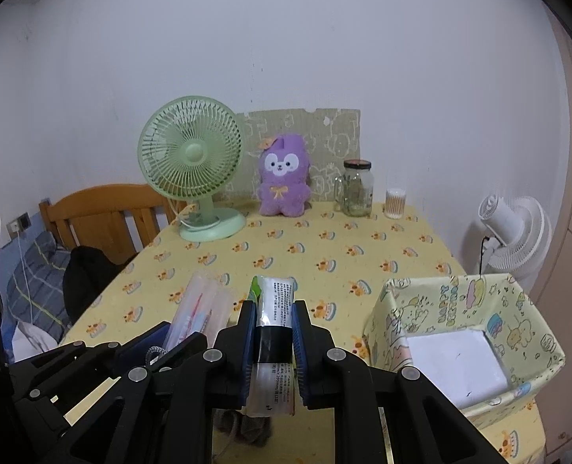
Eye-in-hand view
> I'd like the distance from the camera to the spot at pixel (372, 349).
Approx. 236mm.
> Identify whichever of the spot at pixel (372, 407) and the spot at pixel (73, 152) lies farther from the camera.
The spot at pixel (73, 152).
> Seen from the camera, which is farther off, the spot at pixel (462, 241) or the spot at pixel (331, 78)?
The spot at pixel (462, 241).
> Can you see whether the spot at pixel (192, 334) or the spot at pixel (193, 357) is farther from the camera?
The spot at pixel (192, 334).
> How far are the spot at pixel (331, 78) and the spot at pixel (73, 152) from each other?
Approx. 1014mm.
